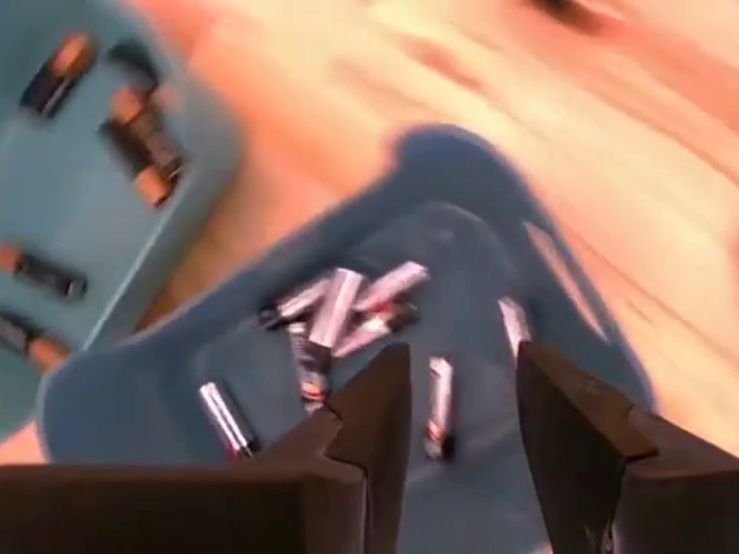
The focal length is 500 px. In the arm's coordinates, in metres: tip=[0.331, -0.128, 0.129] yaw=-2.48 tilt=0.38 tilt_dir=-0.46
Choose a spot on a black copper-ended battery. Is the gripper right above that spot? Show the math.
Black copper-ended battery: pixel (57, 77)
Going straight down, the gripper lands at: (479, 317)
Gap right in the image ≈ -0.215 m
Gap up in the image ≈ 0.121 m
Image right, in the arm's axes = (cos(yaw), sin(yaw)) = (cos(-2.48), sin(-2.48)) = (-0.789, -0.614)
Image up, in the arm's axes = (-sin(yaw), cos(yaw)) = (0.614, -0.789)
Move = gap right × image right + gap up × image up = -0.215 × (-0.789, -0.614) + 0.121 × (0.614, -0.789) = (0.244, 0.037) m
Goal = tip + move = (0.331, -0.128) + (0.244, 0.037) = (0.575, -0.091) m
Length of the move = √(0.244² + 0.037²) = 0.247 m
Lined up (within 0.02 m)? 0.247 ≥ 0.02, so no
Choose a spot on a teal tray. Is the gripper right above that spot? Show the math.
Teal tray: pixel (23, 182)
Going straight down, the gripper lands at: (479, 317)
Gap right in the image ≈ -0.244 m
Gap up in the image ≈ 0.069 m
Image right, in the arm's axes = (cos(yaw), sin(yaw)) = (cos(-2.48), sin(-2.48)) = (-0.789, -0.614)
Image up, in the arm's axes = (-sin(yaw), cos(yaw)) = (0.614, -0.789)
Move = gap right × image right + gap up × image up = -0.244 × (-0.789, -0.614) + 0.069 × (0.614, -0.789) = (0.235, 0.095) m
Goal = tip + move = (0.331, -0.128) + (0.235, 0.095) = (0.566, -0.033) m
Length of the move = √(0.235² + 0.095²) = 0.253 m
Lined up (within 0.02 m)? 0.253 ≥ 0.02, so no
